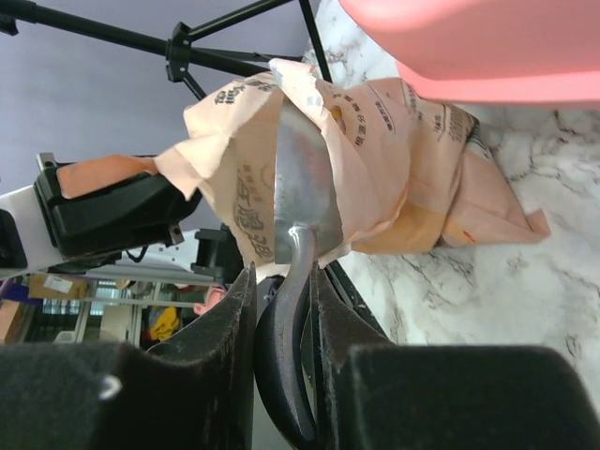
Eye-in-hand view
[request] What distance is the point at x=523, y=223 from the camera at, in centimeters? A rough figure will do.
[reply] 26 centimeters
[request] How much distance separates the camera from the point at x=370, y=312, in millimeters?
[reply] 408 millimeters
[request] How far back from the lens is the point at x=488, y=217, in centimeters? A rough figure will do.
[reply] 26 centimeters
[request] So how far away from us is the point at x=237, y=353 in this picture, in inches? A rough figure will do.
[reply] 4 inches
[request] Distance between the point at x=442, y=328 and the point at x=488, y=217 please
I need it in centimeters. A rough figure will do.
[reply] 11 centimeters
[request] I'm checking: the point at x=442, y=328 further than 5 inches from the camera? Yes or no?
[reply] yes
